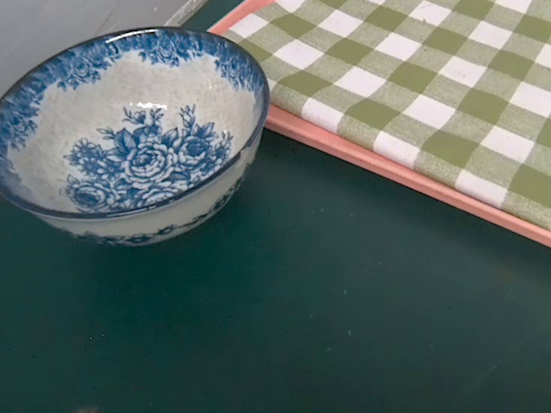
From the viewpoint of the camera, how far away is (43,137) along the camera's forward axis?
0.246 m

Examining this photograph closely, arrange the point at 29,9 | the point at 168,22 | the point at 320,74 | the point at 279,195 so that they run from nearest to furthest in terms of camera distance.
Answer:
the point at 279,195 → the point at 320,74 → the point at 29,9 → the point at 168,22

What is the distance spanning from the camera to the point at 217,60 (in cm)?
26.0

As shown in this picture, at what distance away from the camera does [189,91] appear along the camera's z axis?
0.882ft

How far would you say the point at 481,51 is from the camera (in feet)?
1.011

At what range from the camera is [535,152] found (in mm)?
247

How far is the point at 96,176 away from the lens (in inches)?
10.05

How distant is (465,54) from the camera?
0.308m

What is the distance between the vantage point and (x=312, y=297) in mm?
225

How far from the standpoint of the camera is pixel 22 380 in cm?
22.0

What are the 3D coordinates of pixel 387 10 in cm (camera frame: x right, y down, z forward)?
(8.1, -13.2, 34.4)

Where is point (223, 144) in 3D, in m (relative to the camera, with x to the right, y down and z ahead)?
(-0.024, -0.030, 0.257)

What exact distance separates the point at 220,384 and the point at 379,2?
265mm

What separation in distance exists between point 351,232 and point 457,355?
72 millimetres

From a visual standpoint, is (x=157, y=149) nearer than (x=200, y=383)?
No

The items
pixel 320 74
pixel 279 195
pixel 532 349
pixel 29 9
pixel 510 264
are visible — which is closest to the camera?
pixel 532 349

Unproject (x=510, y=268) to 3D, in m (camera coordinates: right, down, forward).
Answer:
(0.108, 0.027, 0.221)

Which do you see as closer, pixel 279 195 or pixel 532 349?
pixel 532 349

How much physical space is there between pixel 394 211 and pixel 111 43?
163 millimetres

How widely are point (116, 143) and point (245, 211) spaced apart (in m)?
0.072

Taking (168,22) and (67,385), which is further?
(168,22)

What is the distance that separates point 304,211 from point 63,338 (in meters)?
0.114

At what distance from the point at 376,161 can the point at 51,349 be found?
0.162 metres
